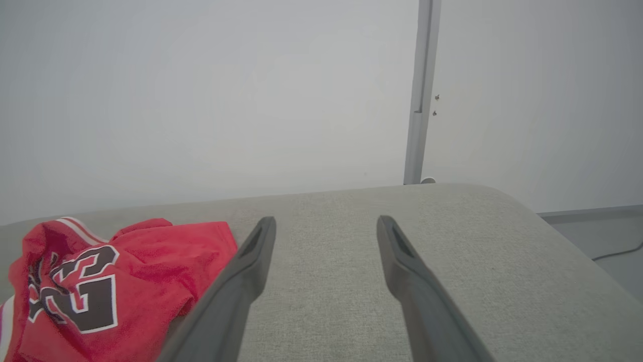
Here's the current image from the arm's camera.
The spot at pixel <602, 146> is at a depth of 0.69 m.
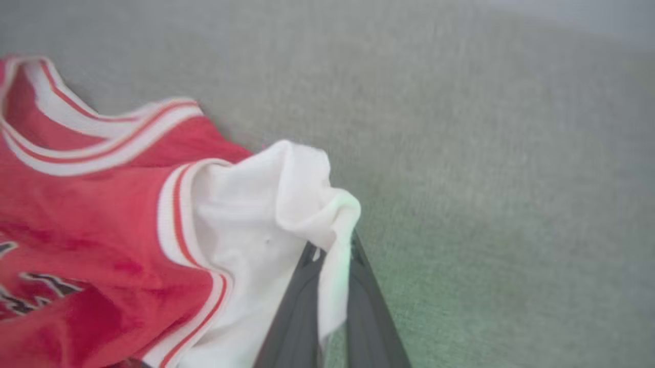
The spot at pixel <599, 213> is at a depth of 0.14 m.
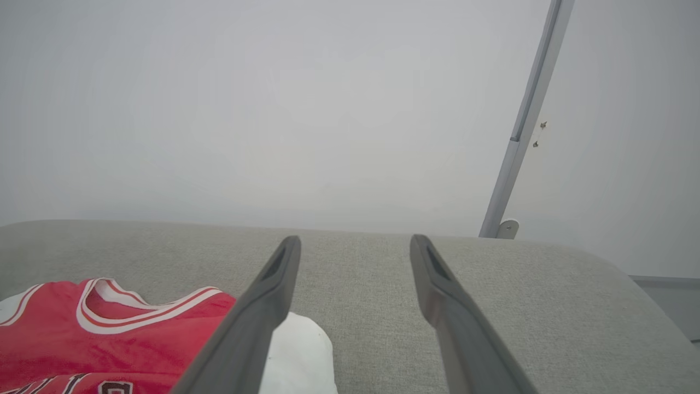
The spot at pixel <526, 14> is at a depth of 0.39 m.
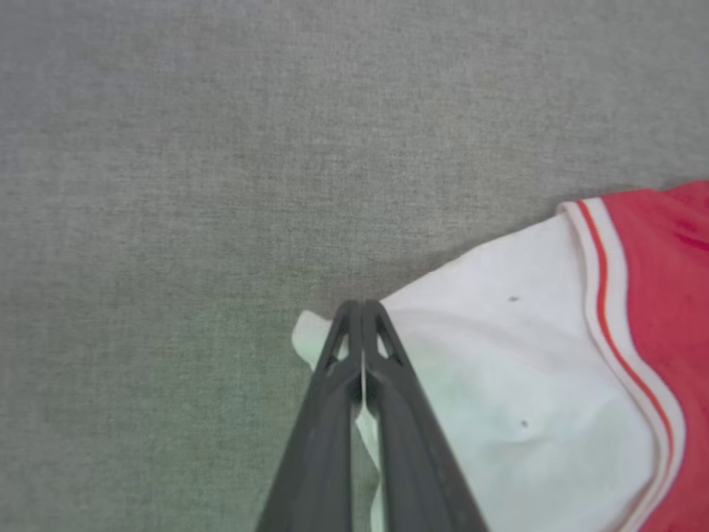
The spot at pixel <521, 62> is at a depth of 0.17 m.
